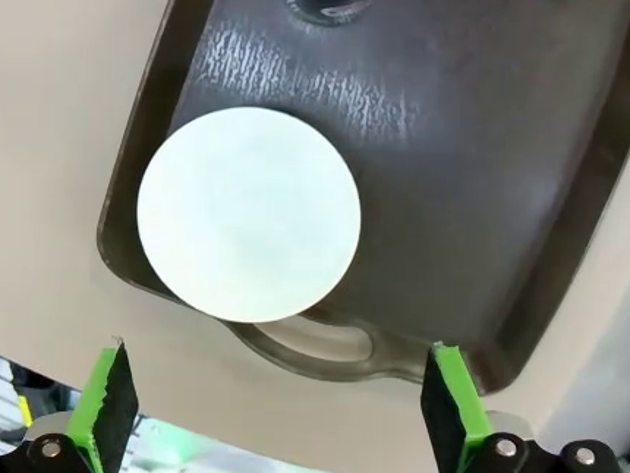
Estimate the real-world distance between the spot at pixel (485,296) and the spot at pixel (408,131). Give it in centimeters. 12.5 centimeters.
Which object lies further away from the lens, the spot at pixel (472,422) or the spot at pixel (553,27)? The spot at pixel (553,27).
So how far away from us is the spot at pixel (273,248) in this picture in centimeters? 26.7 centimeters.
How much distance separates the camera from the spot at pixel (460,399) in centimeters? 11.3 centimeters.
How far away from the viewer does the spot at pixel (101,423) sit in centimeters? 10.7 centimeters.
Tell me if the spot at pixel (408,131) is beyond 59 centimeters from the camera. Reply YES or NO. NO.
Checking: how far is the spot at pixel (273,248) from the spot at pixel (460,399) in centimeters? 16.6 centimeters.
